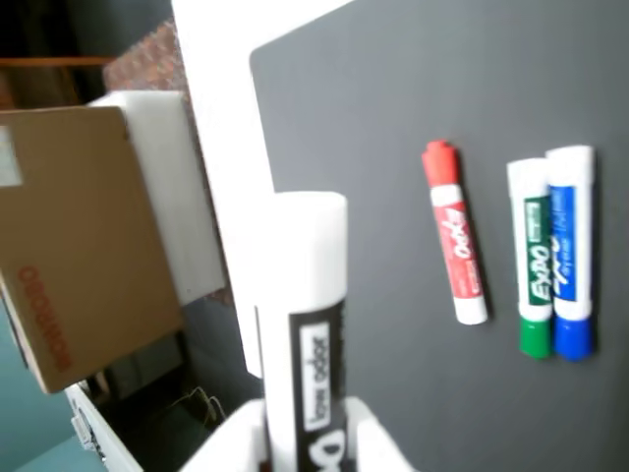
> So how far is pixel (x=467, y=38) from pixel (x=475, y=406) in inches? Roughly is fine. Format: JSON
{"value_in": 10}
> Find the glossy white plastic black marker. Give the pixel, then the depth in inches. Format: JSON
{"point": [306, 324], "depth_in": 3}
